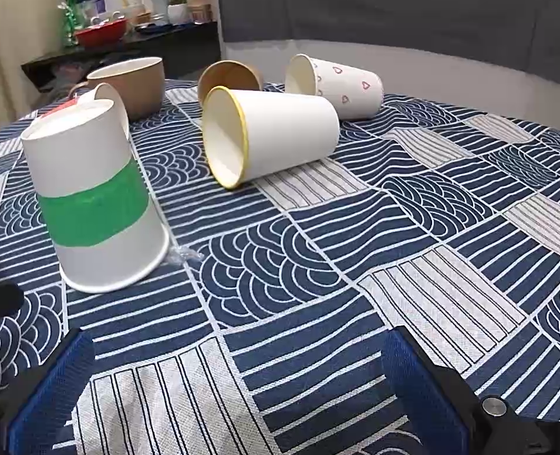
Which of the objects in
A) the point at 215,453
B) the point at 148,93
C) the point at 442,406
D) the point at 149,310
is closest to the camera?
the point at 442,406

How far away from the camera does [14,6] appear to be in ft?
2.678

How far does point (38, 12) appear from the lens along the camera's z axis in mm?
924

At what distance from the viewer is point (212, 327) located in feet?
0.541

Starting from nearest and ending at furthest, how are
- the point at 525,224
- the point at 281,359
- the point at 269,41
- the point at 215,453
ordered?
the point at 215,453
the point at 281,359
the point at 525,224
the point at 269,41

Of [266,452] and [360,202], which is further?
[360,202]

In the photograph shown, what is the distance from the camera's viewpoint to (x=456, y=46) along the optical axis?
789 mm

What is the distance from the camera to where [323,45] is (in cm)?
93.5

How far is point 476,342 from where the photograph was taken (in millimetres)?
153

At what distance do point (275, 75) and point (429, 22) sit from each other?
49.6cm

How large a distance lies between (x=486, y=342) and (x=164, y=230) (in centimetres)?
19.6

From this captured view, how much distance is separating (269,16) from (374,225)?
0.944 m

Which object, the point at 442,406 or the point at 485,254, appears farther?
the point at 485,254

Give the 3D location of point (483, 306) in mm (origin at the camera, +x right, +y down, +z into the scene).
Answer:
(111, 42, 170)

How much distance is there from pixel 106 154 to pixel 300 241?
12.1cm

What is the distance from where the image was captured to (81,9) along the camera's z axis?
100.4cm

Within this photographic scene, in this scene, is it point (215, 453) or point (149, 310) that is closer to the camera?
point (215, 453)

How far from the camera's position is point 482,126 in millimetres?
390

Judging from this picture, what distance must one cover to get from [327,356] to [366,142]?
24.0 cm

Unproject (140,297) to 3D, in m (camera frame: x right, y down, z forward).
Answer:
(-0.075, 0.038, 0.181)

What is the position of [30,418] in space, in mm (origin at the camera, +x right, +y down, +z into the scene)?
(-56, 45, 60)

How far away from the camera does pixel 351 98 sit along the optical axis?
0.347m
